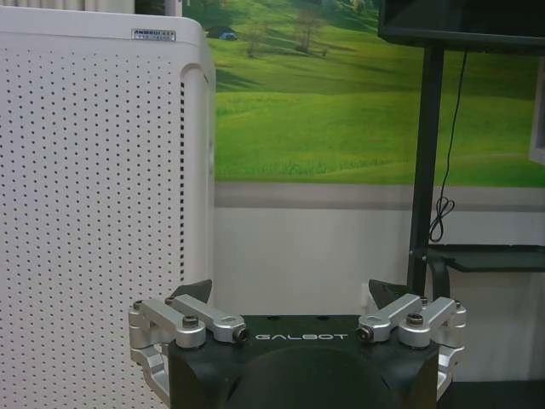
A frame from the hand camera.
the surface at (237,111) depth from viewpoint (cm): 107.1
the surface at (35,158) vs the surface at (513,198) farther: surface at (513,198)
the surface at (210,34) depth value (cm): 103.3
